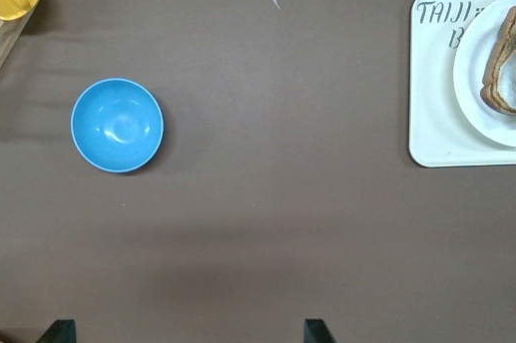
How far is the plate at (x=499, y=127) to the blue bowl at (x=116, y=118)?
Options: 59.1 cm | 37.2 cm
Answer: 59.1 cm
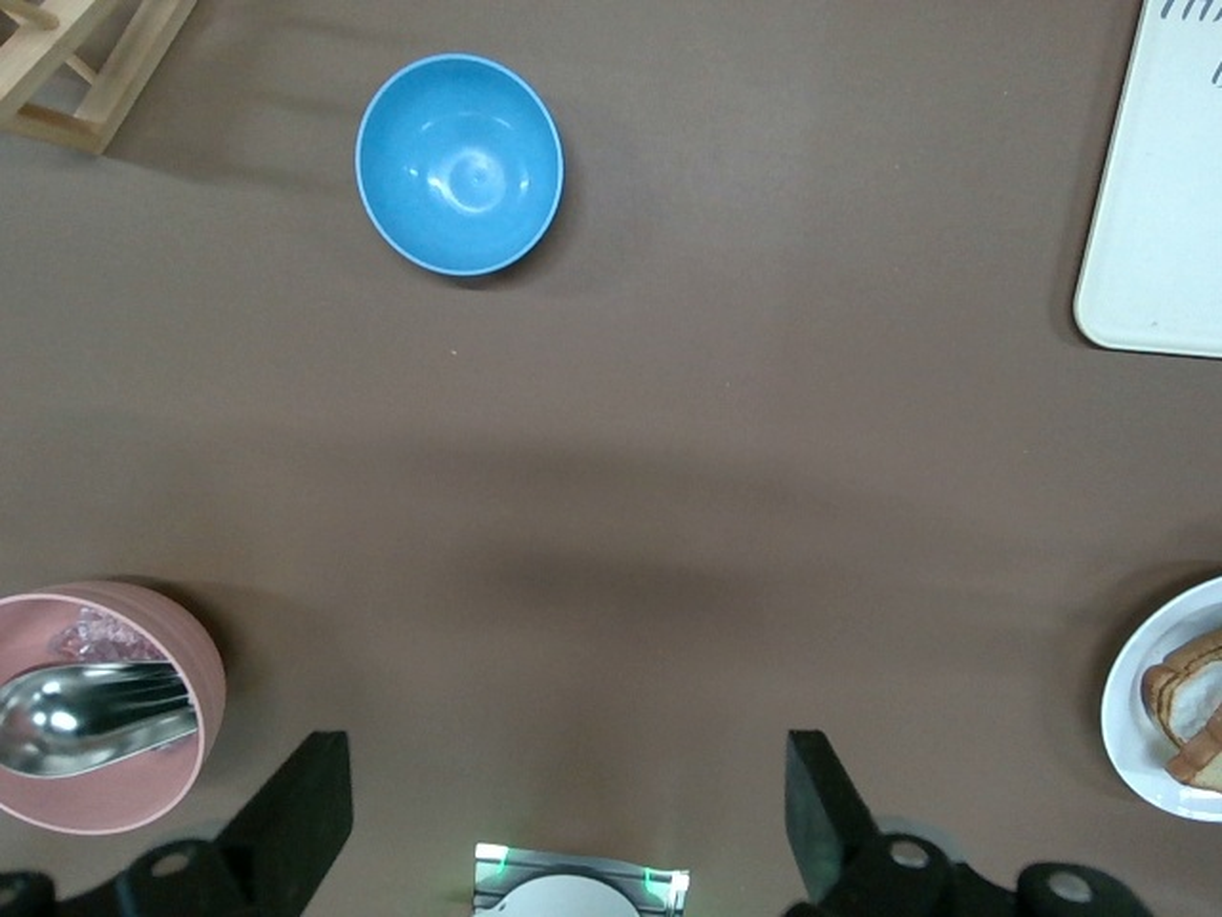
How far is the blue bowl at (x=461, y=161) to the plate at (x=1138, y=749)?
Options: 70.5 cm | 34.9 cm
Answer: 70.5 cm
